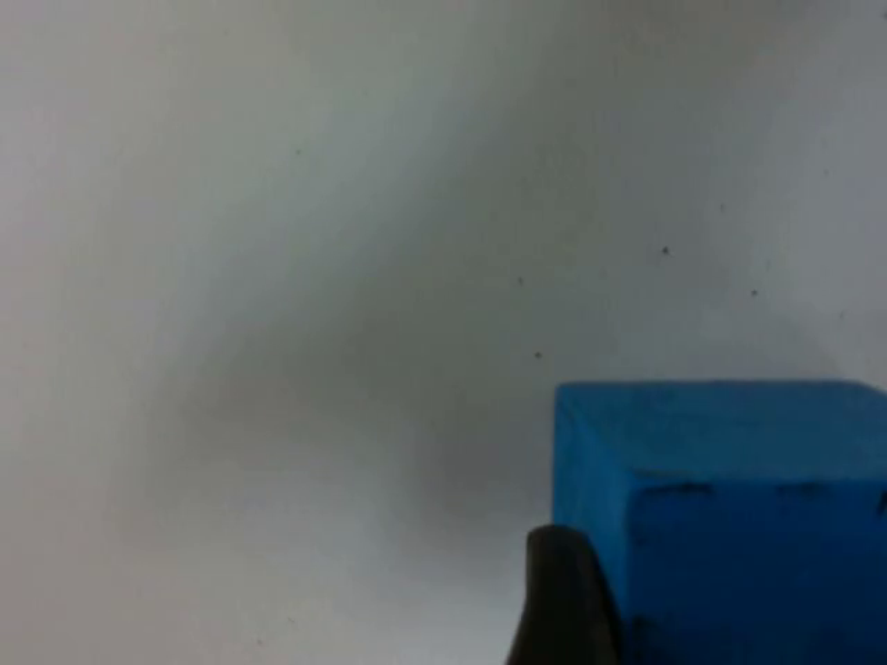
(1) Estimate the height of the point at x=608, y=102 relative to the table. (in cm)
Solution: 0.0
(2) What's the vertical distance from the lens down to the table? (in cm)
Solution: 14.0
